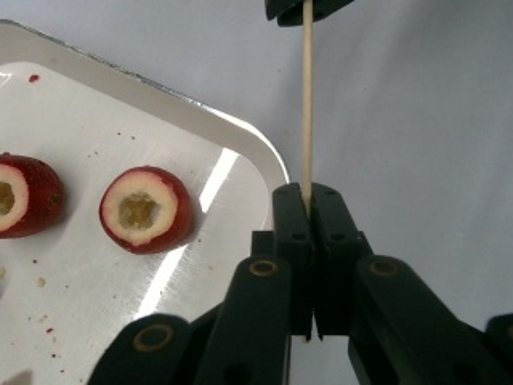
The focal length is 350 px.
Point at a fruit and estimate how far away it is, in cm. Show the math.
Location: (8, 193)
Edges: (9, 154), (9, 236)
Apparent span = 236 − 154 = 82 px
Real span ≈ 2.8 cm
Distance from the camera = focal length × real span / apparent span = 350 × 2.8 / 82 = 12.0 cm
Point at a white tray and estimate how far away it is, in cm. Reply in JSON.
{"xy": [92, 119], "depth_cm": 14.1}
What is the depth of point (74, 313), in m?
0.131
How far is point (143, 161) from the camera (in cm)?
13.9
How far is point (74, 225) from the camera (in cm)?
13.6
